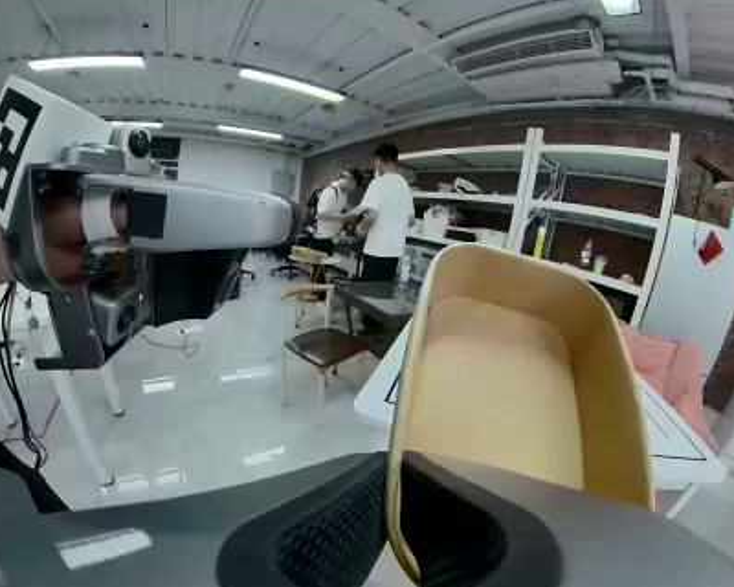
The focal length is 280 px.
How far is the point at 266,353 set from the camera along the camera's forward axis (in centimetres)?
233.2

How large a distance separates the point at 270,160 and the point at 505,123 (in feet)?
17.809

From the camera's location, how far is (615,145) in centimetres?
176.9

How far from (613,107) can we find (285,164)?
21.329 feet

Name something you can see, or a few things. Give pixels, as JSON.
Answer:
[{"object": "container", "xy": [518, 380]}]

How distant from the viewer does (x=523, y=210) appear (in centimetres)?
195.1

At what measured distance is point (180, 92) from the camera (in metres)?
3.786

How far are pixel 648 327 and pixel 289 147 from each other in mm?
7144

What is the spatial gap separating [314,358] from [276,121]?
6.015 m

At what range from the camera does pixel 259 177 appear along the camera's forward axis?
630.7 centimetres

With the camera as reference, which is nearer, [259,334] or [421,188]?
[259,334]

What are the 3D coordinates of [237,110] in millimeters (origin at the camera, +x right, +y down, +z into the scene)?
(-2682, -3708, 4956)

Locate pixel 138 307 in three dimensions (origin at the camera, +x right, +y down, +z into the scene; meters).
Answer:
(-0.149, 0.007, 0.157)

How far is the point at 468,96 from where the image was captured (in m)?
3.209

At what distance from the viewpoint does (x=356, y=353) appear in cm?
155.6

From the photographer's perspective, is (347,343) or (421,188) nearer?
(347,343)

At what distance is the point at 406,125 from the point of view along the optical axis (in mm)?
3984

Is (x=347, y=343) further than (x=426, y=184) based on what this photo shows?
No
